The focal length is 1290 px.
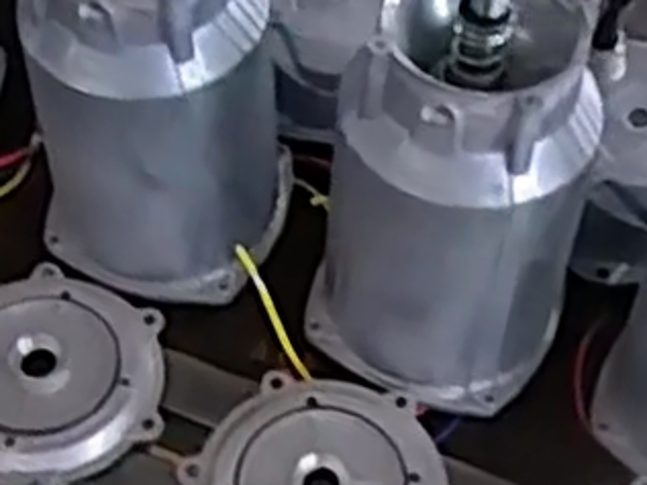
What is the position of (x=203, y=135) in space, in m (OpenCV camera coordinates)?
(-0.058, -0.051, 0.624)

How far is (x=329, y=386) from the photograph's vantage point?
2.213ft

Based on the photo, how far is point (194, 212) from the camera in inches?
26.26

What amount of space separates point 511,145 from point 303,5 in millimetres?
263

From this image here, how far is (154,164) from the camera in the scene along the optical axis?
2.067 ft

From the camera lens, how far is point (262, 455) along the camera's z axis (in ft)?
2.131

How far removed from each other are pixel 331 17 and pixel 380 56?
0.230 metres

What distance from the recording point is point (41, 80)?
632mm

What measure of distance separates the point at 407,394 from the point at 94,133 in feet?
0.693

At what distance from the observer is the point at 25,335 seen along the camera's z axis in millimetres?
680

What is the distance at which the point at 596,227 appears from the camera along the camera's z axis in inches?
28.28

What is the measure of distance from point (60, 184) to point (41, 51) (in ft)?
0.352

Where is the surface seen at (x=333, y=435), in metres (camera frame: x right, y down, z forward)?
(0.005, 0.099, 0.655)

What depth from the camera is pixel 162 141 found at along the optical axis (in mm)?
621

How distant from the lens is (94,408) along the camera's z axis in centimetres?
66.5

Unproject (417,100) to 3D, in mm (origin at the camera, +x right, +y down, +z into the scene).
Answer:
(39, -59, 550)
